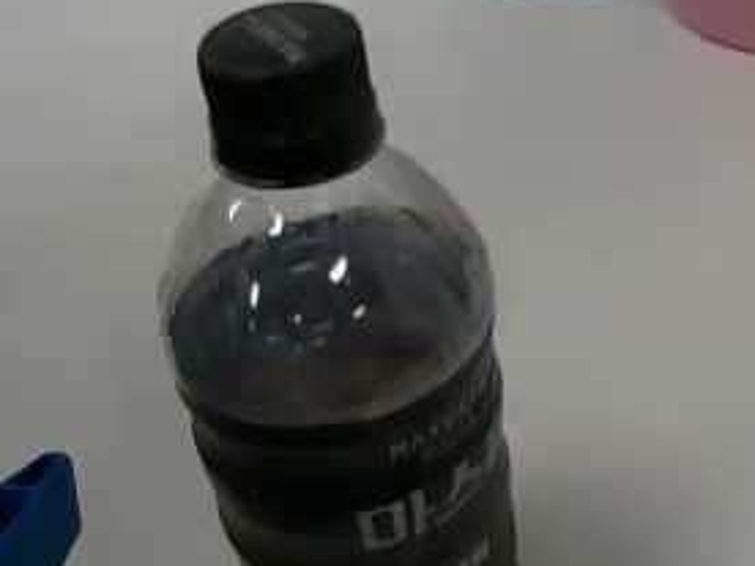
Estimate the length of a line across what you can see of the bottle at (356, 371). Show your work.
Physical size ≈ 6.5 cm
Opposite edges: (178, 389), (497, 358)
Size in pixels = sqrt((497 - 178)^2 + (389 - 358)^2) = 321 px
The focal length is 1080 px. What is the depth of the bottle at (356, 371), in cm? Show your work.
Depth = focal length * physical size / size in pixels = 1080 * 6.5 / 321 = 21.9 cm
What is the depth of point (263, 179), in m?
0.191
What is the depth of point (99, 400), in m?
0.381
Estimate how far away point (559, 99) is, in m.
0.530
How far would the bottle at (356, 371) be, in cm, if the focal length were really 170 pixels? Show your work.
Depth = focal length * physical size / size in pixels = 170 * 6.5 / 321 = 3.4 cm
